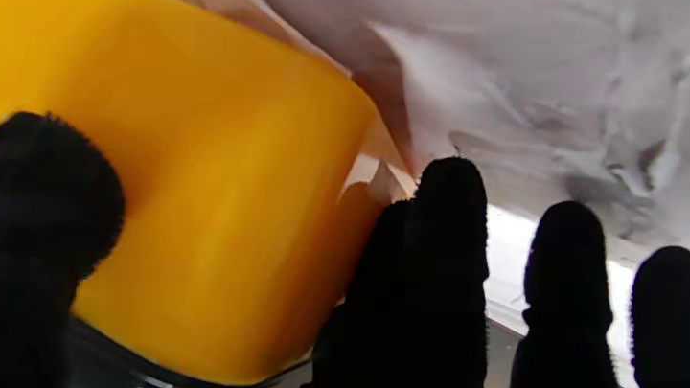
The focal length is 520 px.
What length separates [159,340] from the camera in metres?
0.089

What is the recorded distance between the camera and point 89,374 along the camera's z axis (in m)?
0.091

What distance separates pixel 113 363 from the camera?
9.1cm

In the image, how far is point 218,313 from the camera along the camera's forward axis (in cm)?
8.9

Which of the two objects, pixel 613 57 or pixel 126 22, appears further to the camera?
pixel 126 22

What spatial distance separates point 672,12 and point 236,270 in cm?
7.3

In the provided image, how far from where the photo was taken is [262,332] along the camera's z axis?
0.090m

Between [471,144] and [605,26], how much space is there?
5.9 cm

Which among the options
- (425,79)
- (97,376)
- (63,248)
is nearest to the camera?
(63,248)

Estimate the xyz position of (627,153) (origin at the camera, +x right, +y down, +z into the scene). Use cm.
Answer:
(5.1, -0.7, 9.1)

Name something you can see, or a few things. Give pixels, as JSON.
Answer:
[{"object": "tissue box", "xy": [79, 124]}]

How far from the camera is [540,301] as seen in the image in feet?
0.340

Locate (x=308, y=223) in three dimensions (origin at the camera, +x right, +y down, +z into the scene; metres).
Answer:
(-0.006, 0.006, 0.097)

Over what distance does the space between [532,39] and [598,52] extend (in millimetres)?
11

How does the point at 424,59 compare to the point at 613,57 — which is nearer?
the point at 613,57

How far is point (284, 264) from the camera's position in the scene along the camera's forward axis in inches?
3.69

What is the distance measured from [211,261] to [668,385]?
8.3 cm

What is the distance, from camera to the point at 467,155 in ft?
0.445
